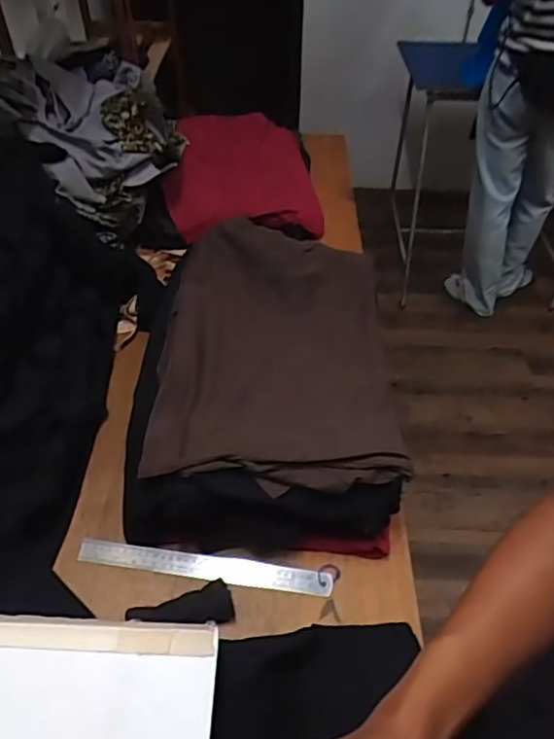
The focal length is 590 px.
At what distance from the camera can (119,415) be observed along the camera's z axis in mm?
918

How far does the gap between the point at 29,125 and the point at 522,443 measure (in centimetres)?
162.7

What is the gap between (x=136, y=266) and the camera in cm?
112.4

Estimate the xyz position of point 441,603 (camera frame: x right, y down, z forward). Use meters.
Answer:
(0.424, 0.601, 1.525)

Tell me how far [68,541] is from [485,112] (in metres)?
1.814

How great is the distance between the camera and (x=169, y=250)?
1.191 metres

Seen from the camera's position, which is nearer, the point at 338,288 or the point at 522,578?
the point at 522,578

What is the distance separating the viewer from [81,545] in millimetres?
768

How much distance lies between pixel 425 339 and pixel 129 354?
4.655 feet

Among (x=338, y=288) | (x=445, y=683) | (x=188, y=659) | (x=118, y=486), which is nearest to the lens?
(x=445, y=683)

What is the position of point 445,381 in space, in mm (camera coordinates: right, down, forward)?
(578, 42, 2033)

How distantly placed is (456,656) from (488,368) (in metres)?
1.859

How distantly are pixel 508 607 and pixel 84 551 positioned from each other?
549 millimetres

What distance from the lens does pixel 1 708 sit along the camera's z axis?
50.0 cm

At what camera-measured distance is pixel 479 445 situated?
73.82 inches

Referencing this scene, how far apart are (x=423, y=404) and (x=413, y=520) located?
42.0cm

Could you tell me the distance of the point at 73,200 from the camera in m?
1.047

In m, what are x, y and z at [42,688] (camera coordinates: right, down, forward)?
(-0.203, 0.276, 0.513)

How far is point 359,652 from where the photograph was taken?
666 millimetres

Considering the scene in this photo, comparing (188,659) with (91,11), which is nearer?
(188,659)

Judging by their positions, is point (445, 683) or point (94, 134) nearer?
point (445, 683)

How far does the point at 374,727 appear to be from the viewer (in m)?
0.343

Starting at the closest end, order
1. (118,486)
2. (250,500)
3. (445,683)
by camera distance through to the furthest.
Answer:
(445,683) < (250,500) < (118,486)
